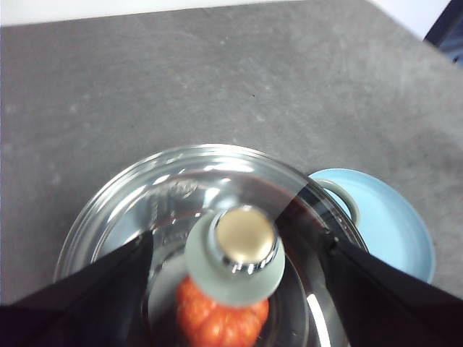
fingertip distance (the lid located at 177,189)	17.7cm
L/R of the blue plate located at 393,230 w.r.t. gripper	right
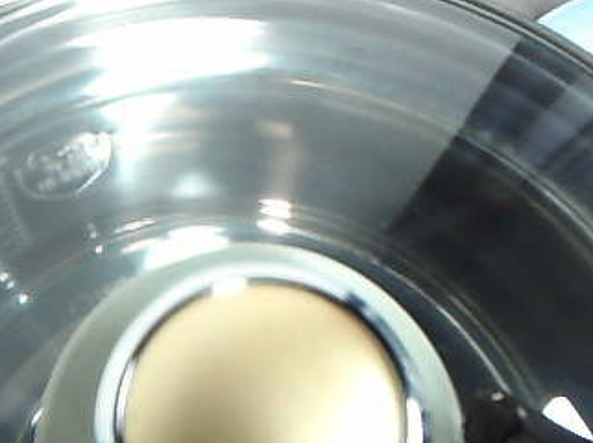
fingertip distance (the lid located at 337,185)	9.4cm
